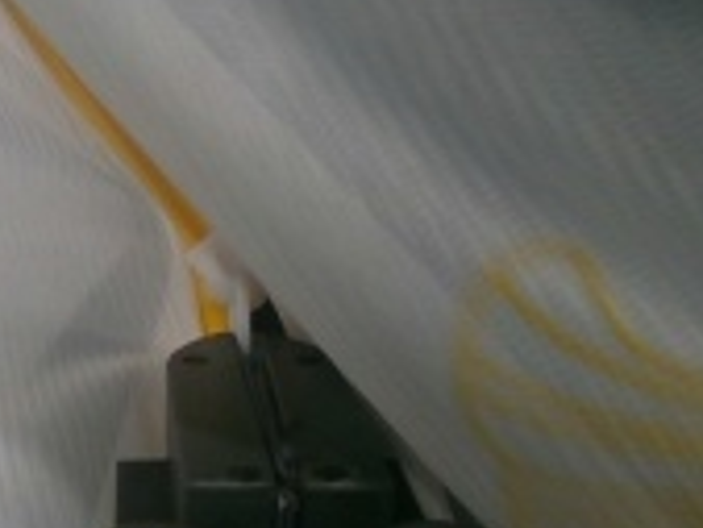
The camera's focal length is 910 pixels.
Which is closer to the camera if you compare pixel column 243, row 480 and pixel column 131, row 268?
pixel column 243, row 480
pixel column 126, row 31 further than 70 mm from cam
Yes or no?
yes
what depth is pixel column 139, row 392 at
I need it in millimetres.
111 mm
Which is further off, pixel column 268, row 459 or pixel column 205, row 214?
pixel column 205, row 214
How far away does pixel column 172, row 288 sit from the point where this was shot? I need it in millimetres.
118 mm
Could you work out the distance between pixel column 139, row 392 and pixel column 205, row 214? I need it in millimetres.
24 mm
